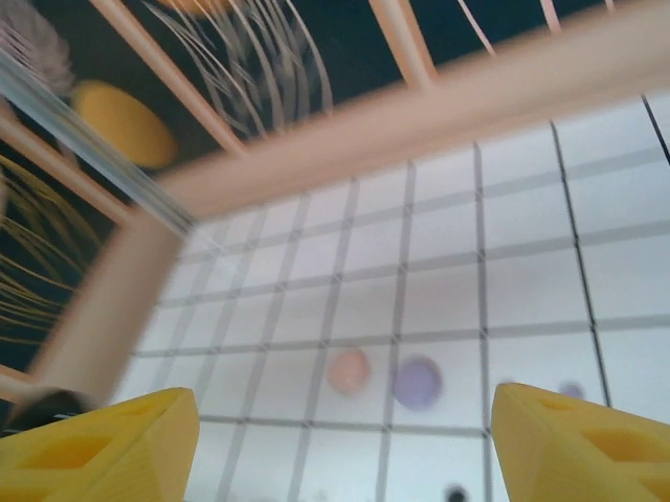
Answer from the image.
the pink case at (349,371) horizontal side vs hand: right
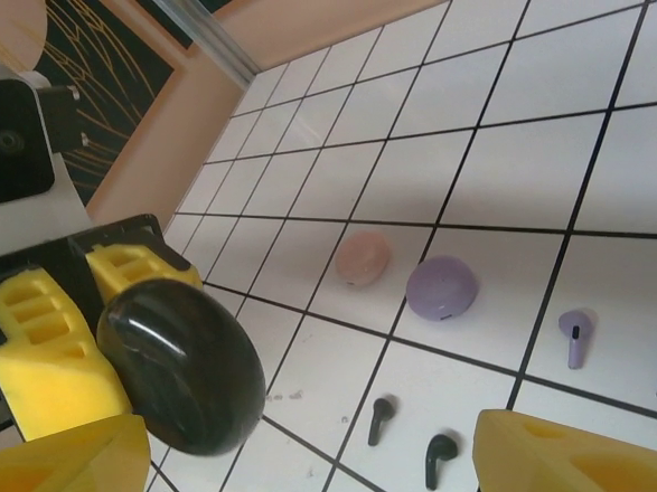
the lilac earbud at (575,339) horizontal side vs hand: right
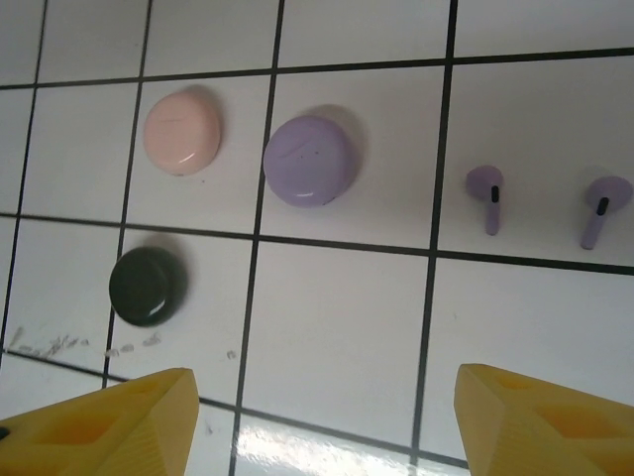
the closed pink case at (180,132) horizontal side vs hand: left
